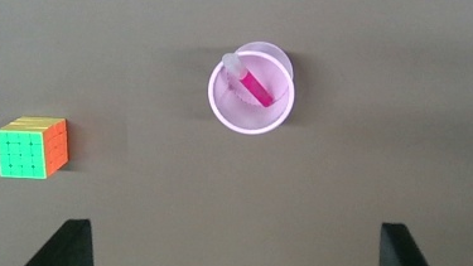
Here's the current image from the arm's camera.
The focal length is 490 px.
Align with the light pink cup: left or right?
Left!
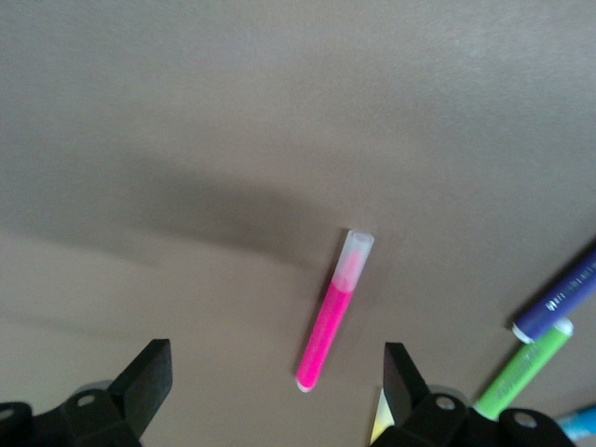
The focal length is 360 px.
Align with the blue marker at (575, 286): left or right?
Right!
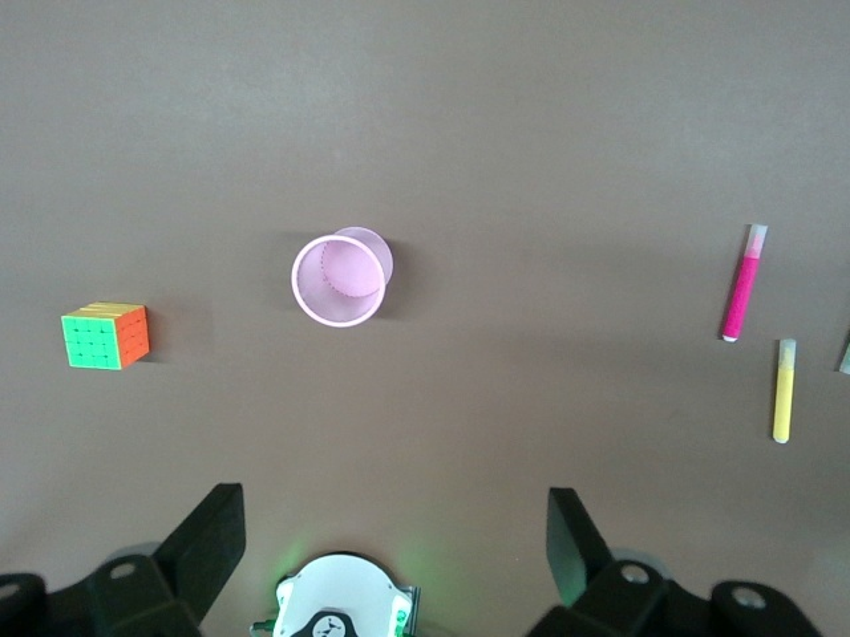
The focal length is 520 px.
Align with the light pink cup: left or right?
Left!
